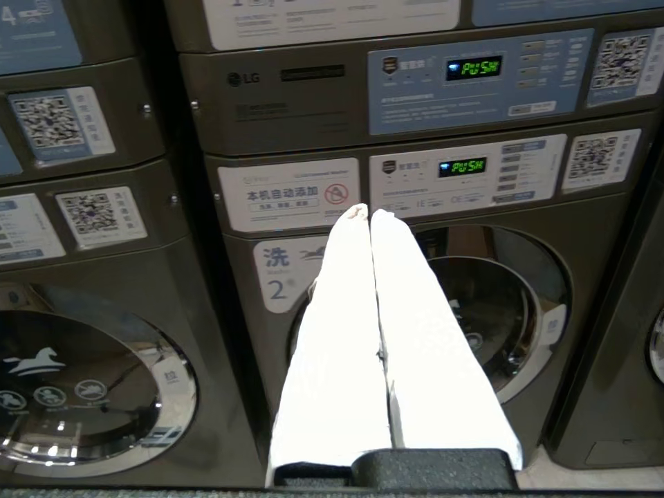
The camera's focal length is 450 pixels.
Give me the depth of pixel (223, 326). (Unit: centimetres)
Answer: 83.3 centimetres
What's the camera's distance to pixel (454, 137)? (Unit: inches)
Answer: 24.3 inches
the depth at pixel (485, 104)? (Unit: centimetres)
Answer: 59.4 centimetres
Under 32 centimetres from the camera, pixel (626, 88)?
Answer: no
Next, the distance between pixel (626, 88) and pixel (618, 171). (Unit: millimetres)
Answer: 135 millimetres
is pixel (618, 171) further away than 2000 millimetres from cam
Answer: no
